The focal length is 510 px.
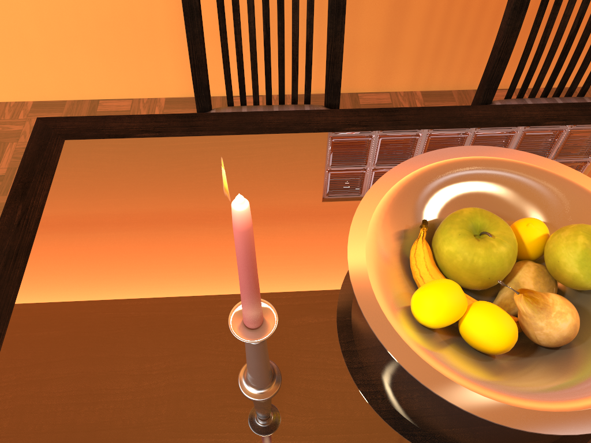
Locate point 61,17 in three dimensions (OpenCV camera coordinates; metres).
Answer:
(-0.65, -0.57, 1.43)

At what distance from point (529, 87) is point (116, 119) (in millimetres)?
1459

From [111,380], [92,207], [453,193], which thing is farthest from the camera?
[92,207]

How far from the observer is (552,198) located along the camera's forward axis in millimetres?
590

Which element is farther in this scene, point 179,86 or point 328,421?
point 179,86

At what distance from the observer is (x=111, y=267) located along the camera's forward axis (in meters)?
0.60

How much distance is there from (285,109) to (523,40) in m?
0.97

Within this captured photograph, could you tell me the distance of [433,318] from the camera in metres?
0.47

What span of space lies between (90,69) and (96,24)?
0.16 m

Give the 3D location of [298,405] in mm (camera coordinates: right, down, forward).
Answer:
(3, 180, 503)

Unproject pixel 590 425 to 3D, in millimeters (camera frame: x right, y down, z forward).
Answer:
(244, 169, 424)

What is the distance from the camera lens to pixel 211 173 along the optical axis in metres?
0.69

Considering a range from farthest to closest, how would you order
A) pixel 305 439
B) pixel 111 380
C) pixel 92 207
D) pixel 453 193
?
pixel 92 207 → pixel 453 193 → pixel 111 380 → pixel 305 439

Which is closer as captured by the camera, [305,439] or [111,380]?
[305,439]

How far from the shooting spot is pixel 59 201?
65 centimetres

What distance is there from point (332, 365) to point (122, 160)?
1.31 ft

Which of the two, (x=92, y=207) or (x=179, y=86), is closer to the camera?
(x=92, y=207)

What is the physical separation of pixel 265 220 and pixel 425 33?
44.7 inches

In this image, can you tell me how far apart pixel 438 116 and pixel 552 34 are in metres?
1.06

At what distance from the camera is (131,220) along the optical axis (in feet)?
2.09

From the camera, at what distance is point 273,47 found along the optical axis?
5.06 ft

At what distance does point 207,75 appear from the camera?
3.21ft

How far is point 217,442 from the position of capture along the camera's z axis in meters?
0.48
